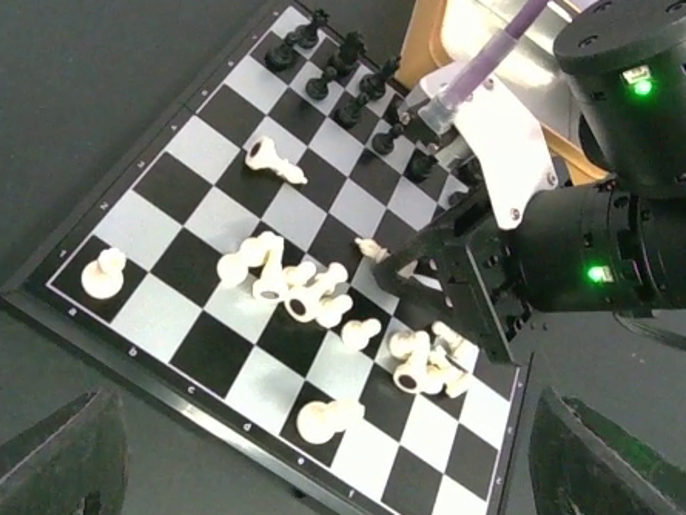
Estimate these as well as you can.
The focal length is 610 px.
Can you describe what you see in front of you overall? A chessboard sits at an angle on a dark surface, with black pieces standing along one side and white pieces scattered or toppled across the squares. A black robotic arm with green lights reaches in from the right, and a tan-edged container is visible near the top.
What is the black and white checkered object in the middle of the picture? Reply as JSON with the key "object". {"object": "chessboard"}
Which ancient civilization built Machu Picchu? The Inca
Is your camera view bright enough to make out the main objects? Yes, the lighting is bright enough to make out the main objects, though the image is a little soft.
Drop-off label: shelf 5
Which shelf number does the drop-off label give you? Shelf 5
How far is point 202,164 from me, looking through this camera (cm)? about 32.5 centimeters
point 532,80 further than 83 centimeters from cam no
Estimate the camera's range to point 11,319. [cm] about 26.4 centimeters
